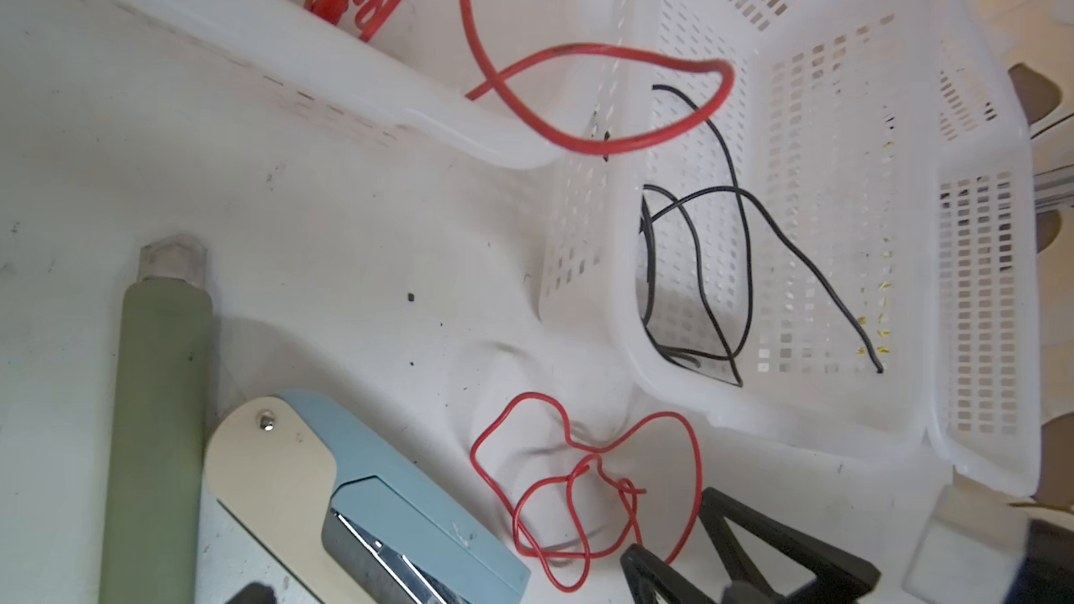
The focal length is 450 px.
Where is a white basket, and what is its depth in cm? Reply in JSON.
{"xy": [985, 432], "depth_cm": 41.4}
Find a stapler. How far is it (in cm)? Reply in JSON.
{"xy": [297, 462], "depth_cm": 16.0}
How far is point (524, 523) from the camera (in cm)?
25.0
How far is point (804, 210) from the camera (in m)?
0.340
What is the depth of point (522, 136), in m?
0.138
